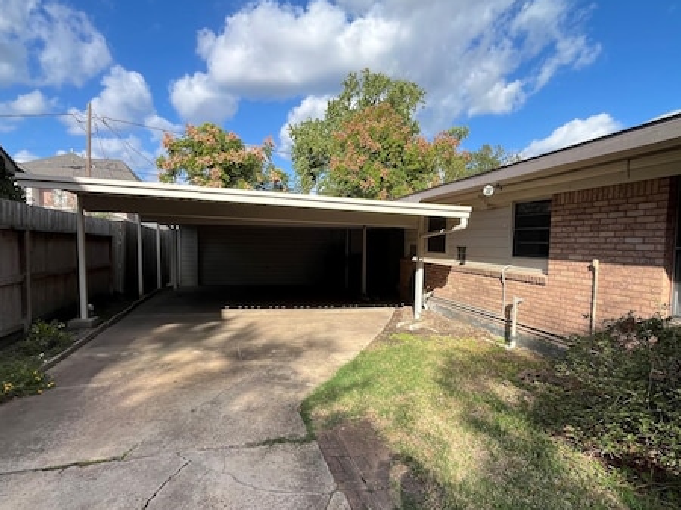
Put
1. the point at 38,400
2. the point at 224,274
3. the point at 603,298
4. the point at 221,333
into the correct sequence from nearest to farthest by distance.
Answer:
the point at 38,400 < the point at 603,298 < the point at 221,333 < the point at 224,274

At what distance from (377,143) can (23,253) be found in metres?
16.6

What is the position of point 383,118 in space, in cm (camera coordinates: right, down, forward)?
(209, -667, 2176)

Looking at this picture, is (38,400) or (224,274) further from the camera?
(224,274)

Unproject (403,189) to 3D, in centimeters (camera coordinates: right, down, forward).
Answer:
(294, -304, 2080)

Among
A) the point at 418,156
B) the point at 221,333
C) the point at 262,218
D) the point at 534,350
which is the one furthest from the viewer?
the point at 418,156

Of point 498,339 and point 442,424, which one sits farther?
point 498,339

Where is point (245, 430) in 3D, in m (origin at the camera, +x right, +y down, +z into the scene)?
(-0.83, 1.53, 3.67)

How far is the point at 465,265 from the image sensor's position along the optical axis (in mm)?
8632

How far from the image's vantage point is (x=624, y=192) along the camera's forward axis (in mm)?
5075

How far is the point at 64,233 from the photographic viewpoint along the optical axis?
8.06 m

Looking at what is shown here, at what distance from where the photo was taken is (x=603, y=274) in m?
5.33

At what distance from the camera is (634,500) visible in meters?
2.65

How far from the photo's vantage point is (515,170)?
624cm

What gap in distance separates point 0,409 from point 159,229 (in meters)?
11.5

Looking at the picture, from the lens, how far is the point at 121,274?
12.7m

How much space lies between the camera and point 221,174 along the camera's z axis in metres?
21.0

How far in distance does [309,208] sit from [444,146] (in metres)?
16.1

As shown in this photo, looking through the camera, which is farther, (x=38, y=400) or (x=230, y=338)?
(x=230, y=338)

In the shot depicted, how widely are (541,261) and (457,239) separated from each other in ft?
8.61

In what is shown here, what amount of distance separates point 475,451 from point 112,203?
7499 millimetres

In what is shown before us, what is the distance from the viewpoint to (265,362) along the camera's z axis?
591 centimetres

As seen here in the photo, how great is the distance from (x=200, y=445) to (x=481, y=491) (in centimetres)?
213
